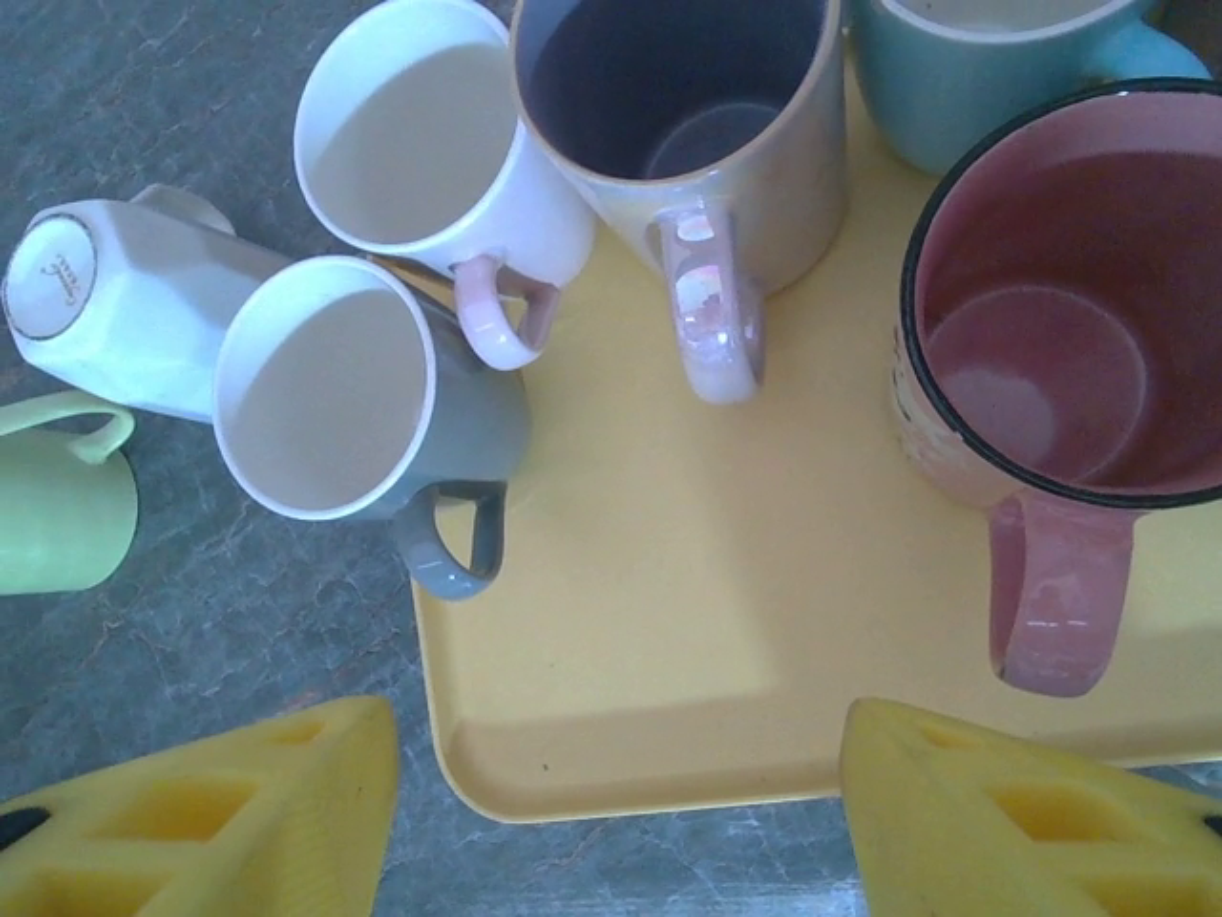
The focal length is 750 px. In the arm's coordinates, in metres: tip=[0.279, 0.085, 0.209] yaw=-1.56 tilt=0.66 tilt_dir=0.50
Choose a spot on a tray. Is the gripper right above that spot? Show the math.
Tray: pixel (631, 631)
Going straight down, the gripper lands at: (801, 609)
Offset right in the picture: about -0.065 m
Offset up in the picture: about -0.009 m
Picture right, in the arm's axes = (cos(yaw), sin(yaw)) = (cos(-1.56), sin(-1.56)) = (0.011, -1.000)
Picture up, in the arm's axes = (-sin(yaw), cos(yaw)) = (1.000, 0.011)
Move = offset right * picture right + offset up * picture up = -0.065 * (0.011, -1.000) + (-0.009) * (1.000, 0.011) = (-0.010, 0.065) m
Target = tip + move = (0.279, 0.085) + (-0.010, 0.065) = (0.269, 0.150) m
Length of the move = sqrt((-0.010)^2 + 0.065^2) = 0.066 m
Lined up (within 0.02 m)? 0.066 >= 0.02, so no
